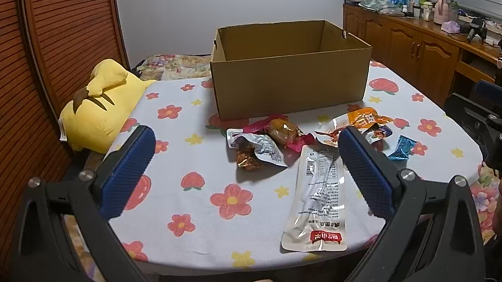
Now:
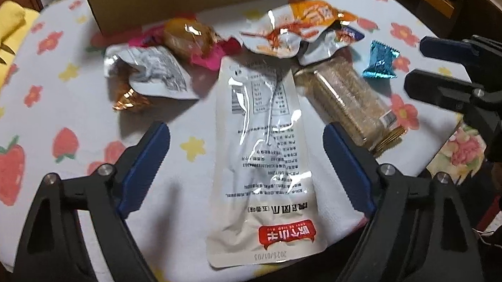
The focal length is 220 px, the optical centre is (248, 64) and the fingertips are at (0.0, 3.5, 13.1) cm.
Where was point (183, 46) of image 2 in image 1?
[281, 137]
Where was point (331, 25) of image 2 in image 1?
[371, 127]
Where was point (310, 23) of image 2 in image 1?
[358, 126]
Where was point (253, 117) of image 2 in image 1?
[318, 177]
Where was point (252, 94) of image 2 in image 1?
[318, 166]
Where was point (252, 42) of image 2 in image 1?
[321, 137]
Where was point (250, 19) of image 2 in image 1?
[321, 122]
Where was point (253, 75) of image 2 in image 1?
[320, 156]
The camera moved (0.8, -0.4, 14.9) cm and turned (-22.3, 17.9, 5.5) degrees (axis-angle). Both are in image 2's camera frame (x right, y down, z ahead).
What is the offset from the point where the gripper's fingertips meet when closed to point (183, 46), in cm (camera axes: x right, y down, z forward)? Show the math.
Match in image 1: (281, 137)
Lens distortion: too large to triangulate
Depth ≈ 18.9 cm
Right of the camera = (x − centre x) × depth / focal length = (183 − 248) × 18.9 / 220 = -5.6 cm
Down from the camera = (y − centre y) × depth / focal length = (46 − 64) × 18.9 / 220 = -1.5 cm
From the fingertips = (right, down, depth) − fingertips = (-5.6, -1.5, 18.9) − (0.0, 3.5, 13.1) = (-5.6, -5.0, 5.8) cm
Would closing now pinch that exact spot? no
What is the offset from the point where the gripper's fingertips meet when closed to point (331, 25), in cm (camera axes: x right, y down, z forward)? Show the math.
Match in image 1: (371, 127)
Lens distortion: too large to triangulate
Depth ≈ 22.5 cm
Right of the camera ≈ 9.1 cm
Down from the camera ≈ -4.3 cm
From the fingertips = (right, down, depth) − fingertips = (9.1, -4.3, 22.5) − (0.0, 3.5, 13.1) = (9.1, -7.8, 9.4) cm
Would closing now pinch that exact spot? no
